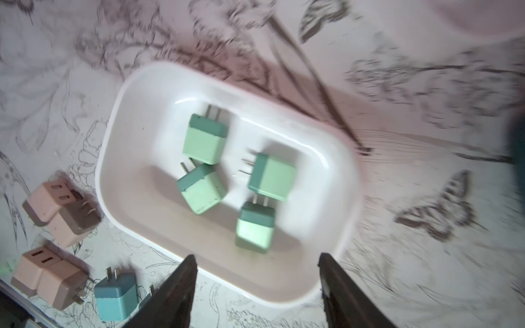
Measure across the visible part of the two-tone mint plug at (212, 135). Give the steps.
True span ≈ 4.4 cm
Edge pixels: (188, 128), (225, 139)
Apparent span = sqrt((225 - 188)^2 + (139 - 128)^2) = 39 px
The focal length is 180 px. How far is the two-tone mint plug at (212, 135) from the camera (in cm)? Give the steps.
Distance from the camera = focal length * true span / apparent span = 180 * 4.4 / 39 = 20.3 cm
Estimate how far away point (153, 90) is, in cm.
20.5
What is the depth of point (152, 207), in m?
0.234
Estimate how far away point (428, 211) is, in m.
0.211
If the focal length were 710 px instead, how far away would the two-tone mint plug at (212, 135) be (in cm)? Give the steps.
Distance from the camera = focal length * true span / apparent span = 710 * 4.4 / 39 = 80.1 cm
